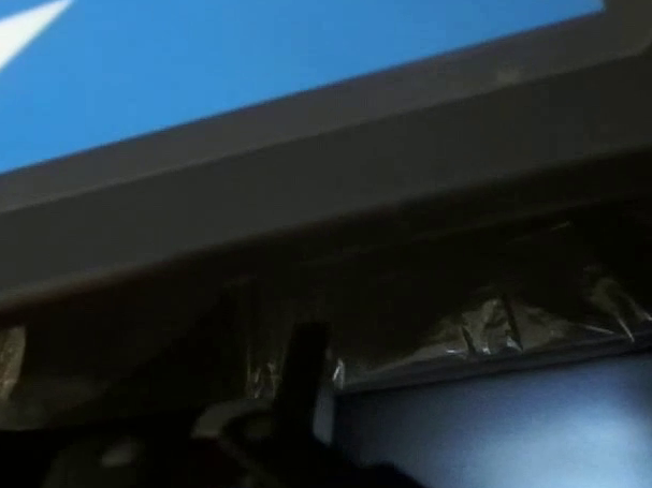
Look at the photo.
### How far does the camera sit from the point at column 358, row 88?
123 mm

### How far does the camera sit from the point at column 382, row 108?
121 mm

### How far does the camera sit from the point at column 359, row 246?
128 mm

